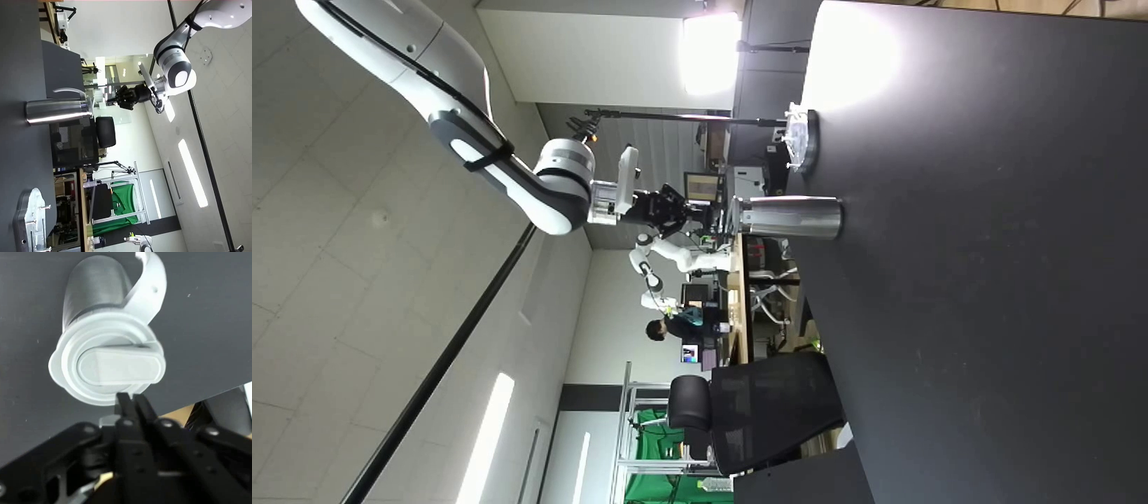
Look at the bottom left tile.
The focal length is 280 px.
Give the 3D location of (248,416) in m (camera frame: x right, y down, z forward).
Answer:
(0.306, 0.099, 0.763)

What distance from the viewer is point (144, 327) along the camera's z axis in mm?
216

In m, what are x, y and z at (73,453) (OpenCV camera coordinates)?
(-0.020, 0.029, 0.105)

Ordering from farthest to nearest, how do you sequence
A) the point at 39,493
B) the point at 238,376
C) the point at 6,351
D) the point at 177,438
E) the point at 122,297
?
1. the point at 238,376
2. the point at 6,351
3. the point at 122,297
4. the point at 177,438
5. the point at 39,493

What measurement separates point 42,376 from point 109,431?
39.6 centimetres

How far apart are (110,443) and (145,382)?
111 millimetres

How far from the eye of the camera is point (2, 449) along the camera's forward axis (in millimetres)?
582

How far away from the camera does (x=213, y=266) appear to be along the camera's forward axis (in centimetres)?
43.4

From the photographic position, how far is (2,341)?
1.475ft

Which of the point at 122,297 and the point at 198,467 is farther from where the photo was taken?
the point at 122,297

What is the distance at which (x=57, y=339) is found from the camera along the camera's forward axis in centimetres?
46.1

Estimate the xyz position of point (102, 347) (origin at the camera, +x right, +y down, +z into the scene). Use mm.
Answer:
(-18, -23, 213)

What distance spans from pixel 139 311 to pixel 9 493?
178 mm

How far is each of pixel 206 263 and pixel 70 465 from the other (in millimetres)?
404

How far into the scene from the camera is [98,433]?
12.1 cm

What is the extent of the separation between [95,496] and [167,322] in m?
0.41

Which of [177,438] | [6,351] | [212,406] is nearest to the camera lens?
[177,438]

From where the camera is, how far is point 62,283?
0.41m

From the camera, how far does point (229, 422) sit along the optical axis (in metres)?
0.77

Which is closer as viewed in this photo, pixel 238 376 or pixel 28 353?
pixel 28 353

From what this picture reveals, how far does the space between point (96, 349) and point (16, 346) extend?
29.9 centimetres

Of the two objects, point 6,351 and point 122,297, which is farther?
point 6,351

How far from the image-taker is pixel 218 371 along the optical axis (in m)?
0.54
